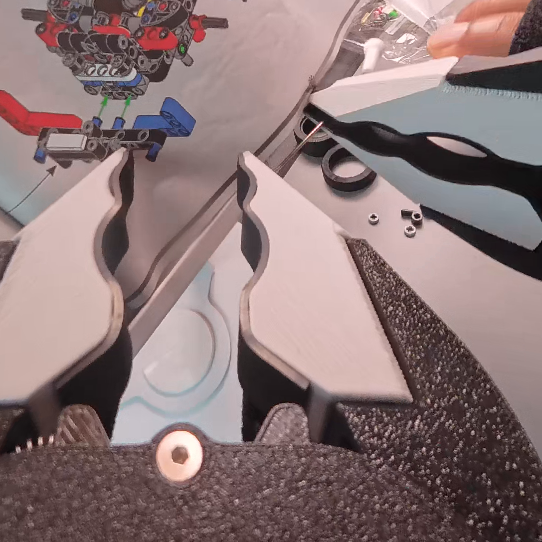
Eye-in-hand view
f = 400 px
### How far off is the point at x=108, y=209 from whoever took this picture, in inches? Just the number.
3.8

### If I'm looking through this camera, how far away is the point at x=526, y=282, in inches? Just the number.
11.5

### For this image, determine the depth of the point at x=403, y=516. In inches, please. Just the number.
2.2

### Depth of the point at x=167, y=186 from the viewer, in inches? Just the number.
5.6

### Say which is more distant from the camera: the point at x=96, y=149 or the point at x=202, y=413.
point at x=202, y=413

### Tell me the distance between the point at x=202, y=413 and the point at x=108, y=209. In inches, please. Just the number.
9.3

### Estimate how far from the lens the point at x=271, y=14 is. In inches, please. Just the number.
6.1

